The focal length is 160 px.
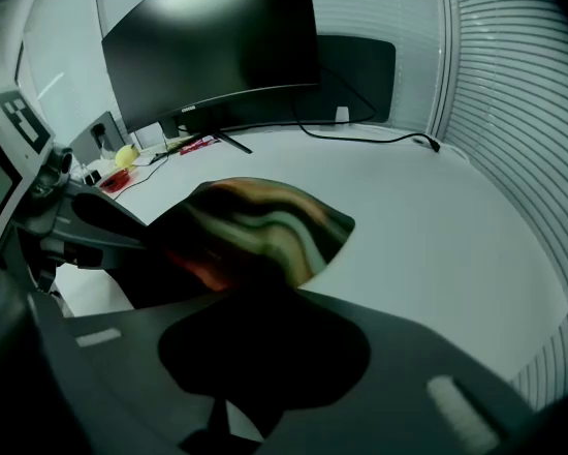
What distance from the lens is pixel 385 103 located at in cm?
30.5

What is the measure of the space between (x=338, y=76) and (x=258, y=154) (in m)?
0.291

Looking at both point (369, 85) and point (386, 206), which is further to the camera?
point (369, 85)

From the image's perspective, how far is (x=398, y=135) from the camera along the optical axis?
1.100ft

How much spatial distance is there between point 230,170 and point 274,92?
0.173m

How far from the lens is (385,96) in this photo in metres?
0.290

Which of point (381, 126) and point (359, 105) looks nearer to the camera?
point (359, 105)

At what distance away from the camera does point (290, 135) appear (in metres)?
0.340

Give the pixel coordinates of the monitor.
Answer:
(212,47)

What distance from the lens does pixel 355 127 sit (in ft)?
1.219

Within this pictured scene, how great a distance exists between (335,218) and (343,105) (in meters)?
0.377

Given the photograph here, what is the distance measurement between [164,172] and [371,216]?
0.405m

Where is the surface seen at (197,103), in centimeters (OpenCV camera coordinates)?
(-18.8, -27.2, 25.4)

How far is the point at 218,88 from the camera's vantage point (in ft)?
0.753

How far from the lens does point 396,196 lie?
17.8 centimetres

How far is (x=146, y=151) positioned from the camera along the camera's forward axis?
1.390 ft

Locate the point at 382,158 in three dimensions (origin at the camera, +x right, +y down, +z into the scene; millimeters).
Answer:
(181, -120, 244)

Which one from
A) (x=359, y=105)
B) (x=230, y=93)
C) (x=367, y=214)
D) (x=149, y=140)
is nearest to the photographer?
(x=367, y=214)
